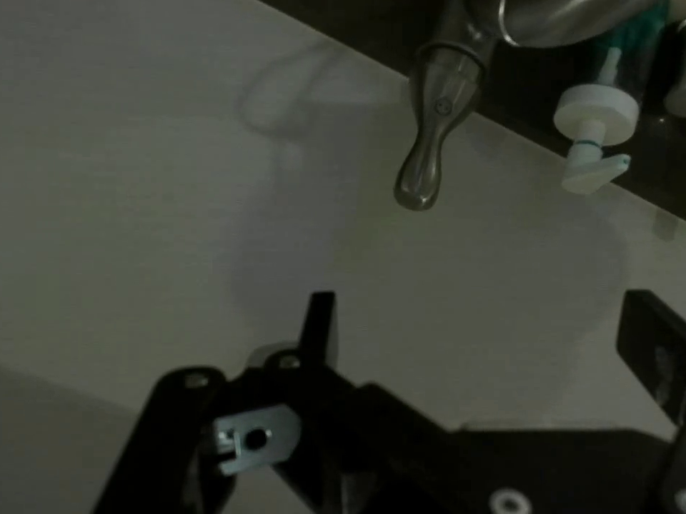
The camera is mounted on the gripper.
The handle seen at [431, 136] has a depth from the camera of 31.7 centimeters.
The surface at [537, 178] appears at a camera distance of 47.0 centimeters.
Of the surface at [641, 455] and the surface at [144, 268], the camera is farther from the surface at [144, 268].
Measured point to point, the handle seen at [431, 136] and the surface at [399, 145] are 13.7 centimeters apart.
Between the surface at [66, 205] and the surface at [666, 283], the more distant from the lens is the surface at [666, 283].
